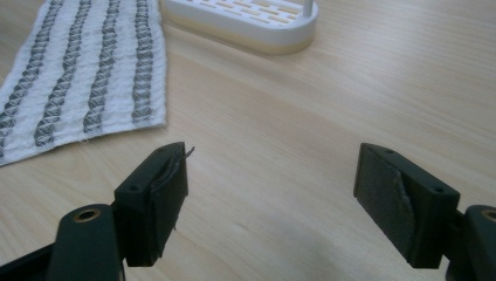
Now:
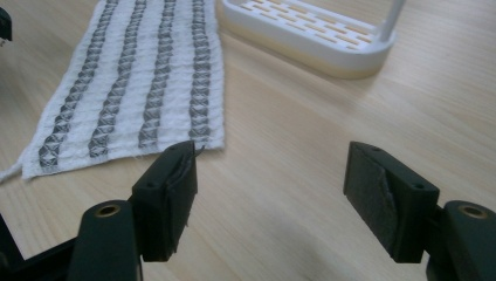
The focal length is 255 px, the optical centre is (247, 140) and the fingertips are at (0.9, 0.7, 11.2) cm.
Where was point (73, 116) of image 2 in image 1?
[18, 111]
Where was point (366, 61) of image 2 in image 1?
[294, 36]
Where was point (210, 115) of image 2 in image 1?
[152, 97]
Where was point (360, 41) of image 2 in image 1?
[290, 20]
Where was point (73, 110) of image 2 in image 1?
[17, 106]
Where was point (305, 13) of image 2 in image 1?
[242, 0]
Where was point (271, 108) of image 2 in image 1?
[211, 86]
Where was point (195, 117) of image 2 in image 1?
[139, 101]
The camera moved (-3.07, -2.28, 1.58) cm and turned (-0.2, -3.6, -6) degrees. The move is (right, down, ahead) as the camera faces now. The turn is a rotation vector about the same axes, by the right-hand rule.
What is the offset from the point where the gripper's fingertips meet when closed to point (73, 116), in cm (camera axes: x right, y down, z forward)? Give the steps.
Match in image 1: (18, 111)
Lens distortion: small
Without the rotation = (18, 111) rotated by (0.2, 3.6, 6) degrees = (49, 90)
Shift in y = 90 - 116 = -26 px
Pixels from centre = 90 - 140 = -50 px
Depth = (focal length × move down - pixels from centre × move ahead) / shift = (255 × (-2.28) - (-50) × 1.58) / (-26) = (-581.4 - (-79)) / (-26) = -502.4 / (-26) = 19.3 cm
Right of the camera = (x - centre x) × depth / focal length = (73 - 247) × 19.3 / 255 = -13.2 cm
Down from the camera = (y - centre y) × depth / focal length = (116 - 140) × 19.3 / 255 = -1.8 cm
Offset = (right, down, depth) - fingertips = (-13.2, -1.8, 19.3) - (0.9, 0.7, 11.2) = (-14.1, -2.5, 8.1) cm
Would closing now pinch that exact spot? no
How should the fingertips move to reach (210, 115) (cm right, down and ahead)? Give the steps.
Match in image 1: (152, 97)
Lens distortion: small
Without the rotation = (152, 97) rotated by (0.2, 3.6, 6) degrees = (175, 88)
Shift in x = 175 - 210 = -35 px
Pixels from centre = 175 - 247 = -72 px
Depth = (focal length × move right - pixels from centre × move ahead) / shift = (255 × (-3.07) - (-72) × 1.58) / (-35) = (-782.85 - (-113.76)) / (-35) = -669.09 / (-35) = 19.1 cm
Right of the camera = (x - centre x) × depth / focal length = (210 - 247) × 19.1 / 255 = -2.8 cm
Down from the camera = (y - centre y) × depth / focal length = (115 - 140) × 19.1 / 255 = -1.9 cm
Offset = (right, down, depth) - fingertips = (-2.8, -1.9, 19.1) - (0.9, 0.7, 11.2) = (-3.7, -2.6, 7.9) cm
Would closing now pinch that exact spot? no
